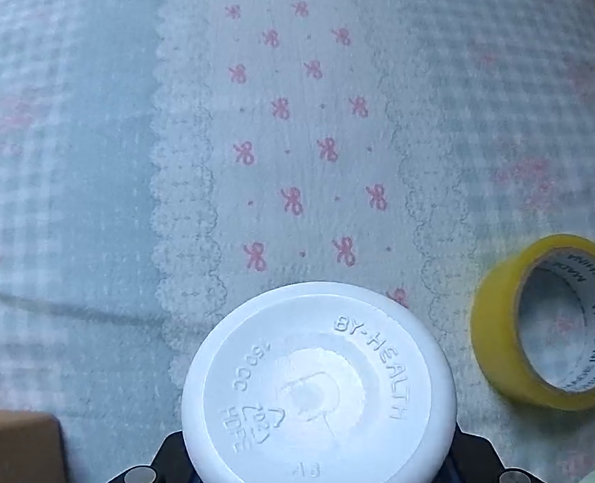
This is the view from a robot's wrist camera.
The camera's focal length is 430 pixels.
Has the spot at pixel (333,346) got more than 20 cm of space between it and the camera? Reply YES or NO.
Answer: NO.
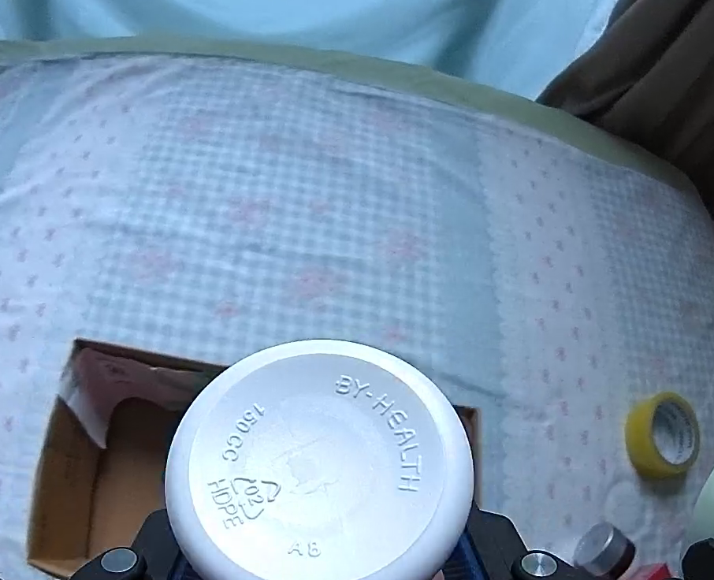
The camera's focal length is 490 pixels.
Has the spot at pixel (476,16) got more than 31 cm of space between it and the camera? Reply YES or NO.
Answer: YES.
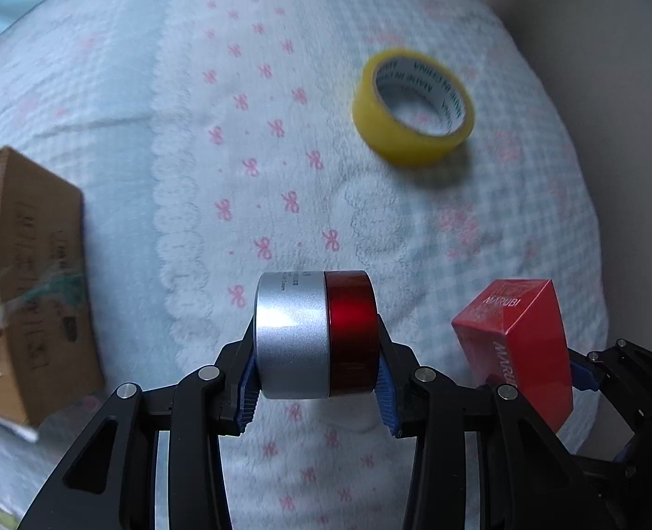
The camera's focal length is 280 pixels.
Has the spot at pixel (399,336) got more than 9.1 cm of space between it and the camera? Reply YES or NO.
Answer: YES.
